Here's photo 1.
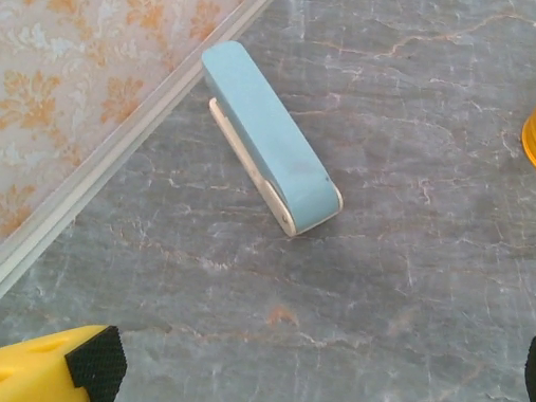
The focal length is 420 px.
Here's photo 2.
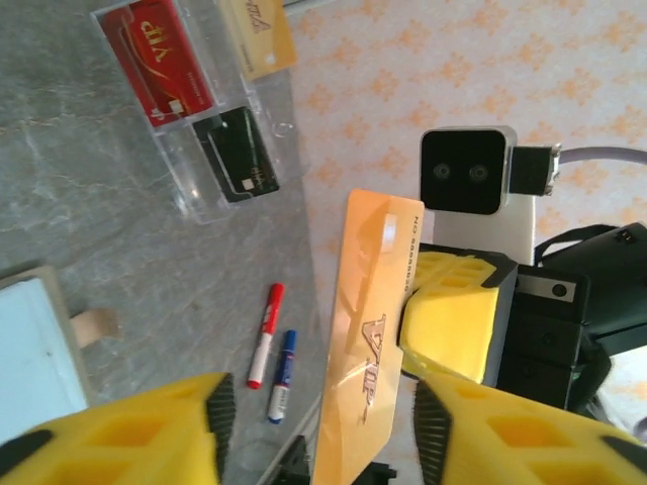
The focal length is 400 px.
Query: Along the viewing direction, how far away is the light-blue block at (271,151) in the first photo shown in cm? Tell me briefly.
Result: Around 26.9 centimetres.
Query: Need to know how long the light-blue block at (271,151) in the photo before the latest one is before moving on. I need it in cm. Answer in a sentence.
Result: It's about 15.1 centimetres long.
